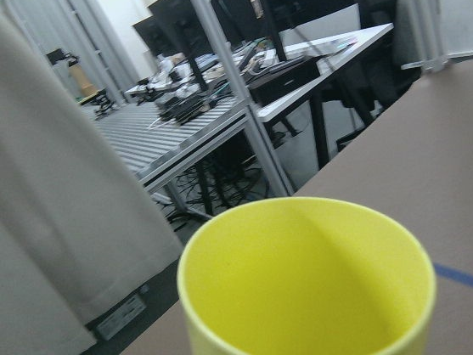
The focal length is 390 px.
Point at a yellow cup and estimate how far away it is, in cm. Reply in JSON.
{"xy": [282, 276], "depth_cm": 16.2}
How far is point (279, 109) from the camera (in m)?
1.149
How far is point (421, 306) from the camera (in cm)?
11.8
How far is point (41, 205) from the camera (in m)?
0.814
